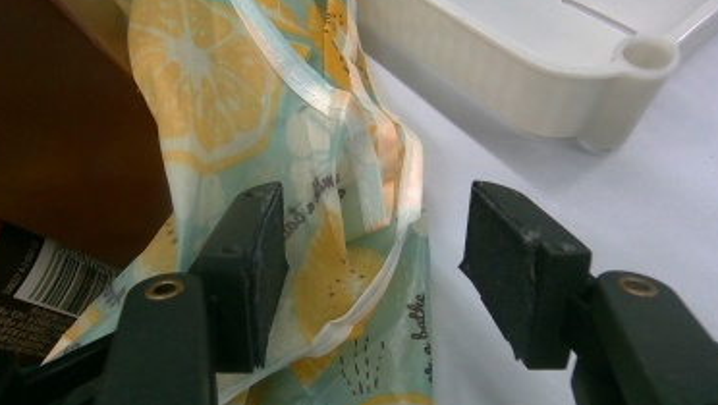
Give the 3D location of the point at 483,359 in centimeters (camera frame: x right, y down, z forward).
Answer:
(3.7, 4.7, 12.4)

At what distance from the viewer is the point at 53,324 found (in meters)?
0.123

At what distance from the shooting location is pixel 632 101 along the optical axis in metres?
0.126

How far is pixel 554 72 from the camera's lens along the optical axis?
0.126 meters

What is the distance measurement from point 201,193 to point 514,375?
0.325 feet

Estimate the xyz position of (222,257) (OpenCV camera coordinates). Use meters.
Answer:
(-0.022, 0.009, 0.068)

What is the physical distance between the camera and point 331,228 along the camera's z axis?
4.10 inches

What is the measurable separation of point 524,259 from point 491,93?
0.096 m

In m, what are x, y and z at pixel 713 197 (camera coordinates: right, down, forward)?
(0.114, -0.002, 0.136)

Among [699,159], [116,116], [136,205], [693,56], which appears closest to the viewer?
[116,116]

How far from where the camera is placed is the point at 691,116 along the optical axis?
0.152 m

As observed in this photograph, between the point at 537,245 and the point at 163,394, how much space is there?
6.1 centimetres

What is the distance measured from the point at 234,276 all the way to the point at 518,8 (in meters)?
0.183

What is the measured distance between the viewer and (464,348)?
127mm

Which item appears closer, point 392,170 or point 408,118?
point 392,170

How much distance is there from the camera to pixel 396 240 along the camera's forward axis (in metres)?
0.127

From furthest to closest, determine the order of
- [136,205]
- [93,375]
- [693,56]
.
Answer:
1. [693,56]
2. [136,205]
3. [93,375]

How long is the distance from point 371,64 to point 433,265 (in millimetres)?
100

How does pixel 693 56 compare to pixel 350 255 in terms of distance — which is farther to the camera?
pixel 693 56

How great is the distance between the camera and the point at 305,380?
0.385 feet

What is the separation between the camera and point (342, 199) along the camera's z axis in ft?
0.407

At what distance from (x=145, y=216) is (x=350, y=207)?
0.062m
